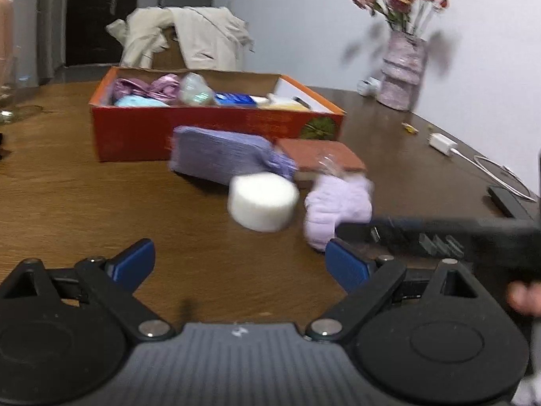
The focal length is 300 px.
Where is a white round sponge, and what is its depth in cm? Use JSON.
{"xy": [263, 200], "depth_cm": 25.3}
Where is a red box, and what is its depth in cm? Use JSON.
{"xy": [216, 117], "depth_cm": 33.5}
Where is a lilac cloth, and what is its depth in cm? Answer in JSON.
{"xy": [337, 210], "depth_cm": 22.6}
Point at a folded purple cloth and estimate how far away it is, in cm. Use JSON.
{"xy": [219, 155], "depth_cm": 27.3}
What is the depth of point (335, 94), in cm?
81.7
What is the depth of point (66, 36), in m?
3.667
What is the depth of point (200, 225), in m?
0.260
